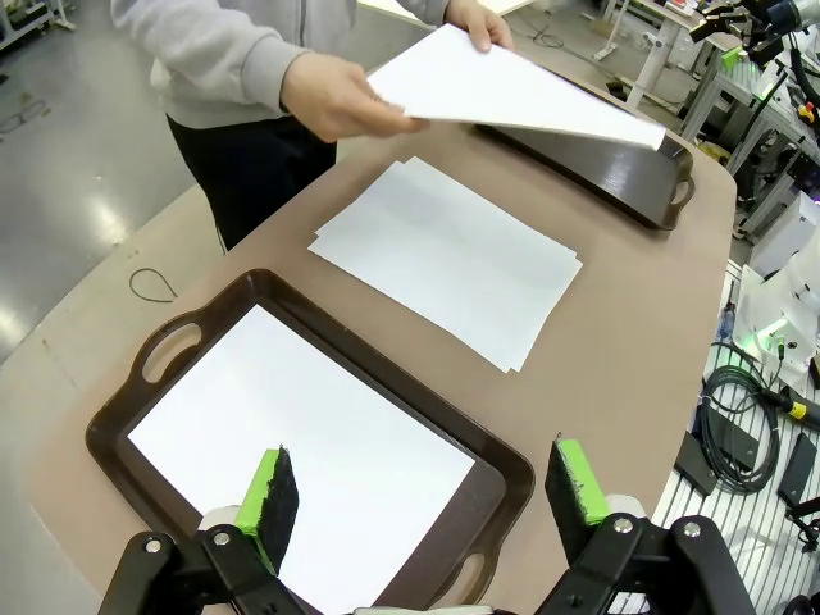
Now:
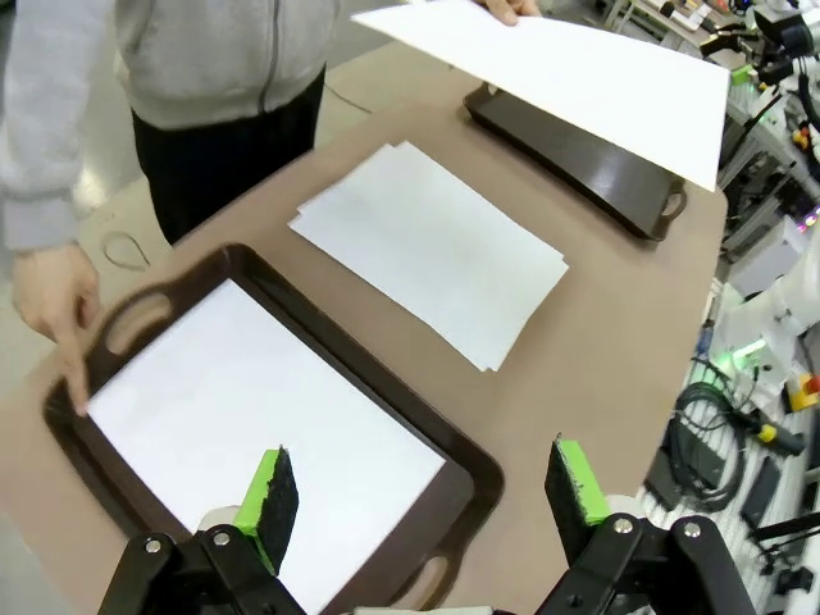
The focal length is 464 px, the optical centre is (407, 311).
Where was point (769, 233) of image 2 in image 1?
[786, 211]
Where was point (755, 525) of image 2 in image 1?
[792, 503]
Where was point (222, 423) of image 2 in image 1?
[258, 440]
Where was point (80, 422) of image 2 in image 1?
[121, 449]
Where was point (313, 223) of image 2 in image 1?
[330, 243]
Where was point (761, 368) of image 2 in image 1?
[786, 346]
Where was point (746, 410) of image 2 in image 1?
[775, 389]
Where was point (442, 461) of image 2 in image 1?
[473, 462]
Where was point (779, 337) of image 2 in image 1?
[801, 313]
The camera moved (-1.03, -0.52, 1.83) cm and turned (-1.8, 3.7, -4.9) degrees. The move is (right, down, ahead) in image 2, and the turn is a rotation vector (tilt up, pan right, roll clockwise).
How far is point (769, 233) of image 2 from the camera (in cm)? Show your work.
Same point in image 1: (786, 211)
Lens distortion: too large to triangulate
Estimated depth ≈ 169.7 cm
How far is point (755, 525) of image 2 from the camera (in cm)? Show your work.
Same point in image 1: (792, 503)
Lens distortion: too large to triangulate
Estimated depth ≈ 60.2 cm
